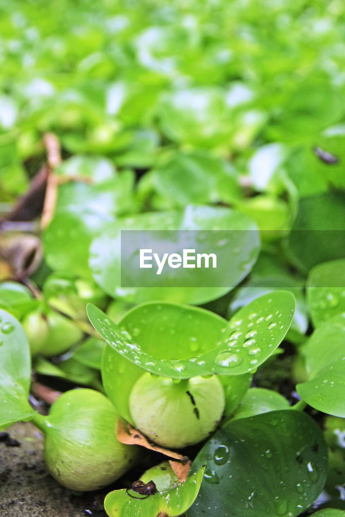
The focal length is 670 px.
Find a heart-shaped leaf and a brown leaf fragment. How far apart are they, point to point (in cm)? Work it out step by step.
Heart-shaped leaf: pixel (197, 336), depth ~ 20.6 cm
Brown leaf fragment: pixel (143, 441), depth ~ 19.4 cm
Offset in the image plane ~ 3.3 cm
Depth offset = 20.6 - 19.4 = 1.2 cm
Straight-line distance = sqrt(offset in the image plane**2 + depth offset**2) = sqrt(3.3**2 + 1.2**2) = 3.5 cm
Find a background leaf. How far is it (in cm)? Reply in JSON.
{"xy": [176, 221], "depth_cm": 25.3}
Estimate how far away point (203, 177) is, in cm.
30.8
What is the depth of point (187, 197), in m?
0.30
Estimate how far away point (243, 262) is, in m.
0.24
